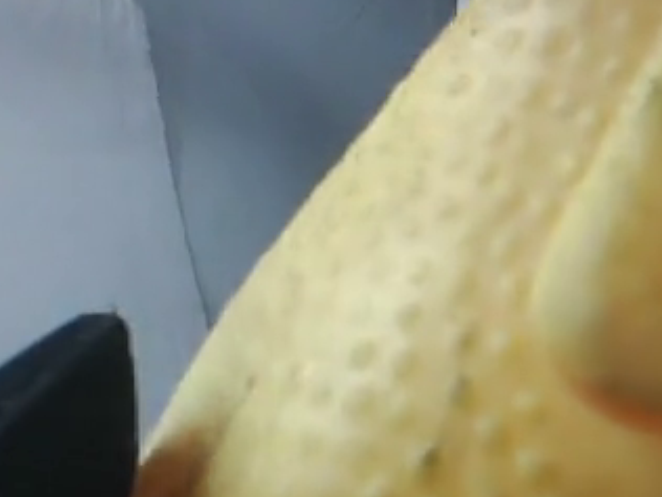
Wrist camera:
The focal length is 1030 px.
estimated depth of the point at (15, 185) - 77.9 cm
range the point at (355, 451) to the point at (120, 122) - 74.6 cm
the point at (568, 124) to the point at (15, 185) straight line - 73.3 cm
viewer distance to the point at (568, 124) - 8.9 cm
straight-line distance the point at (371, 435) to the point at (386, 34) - 84.7 cm
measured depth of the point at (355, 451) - 8.8 cm
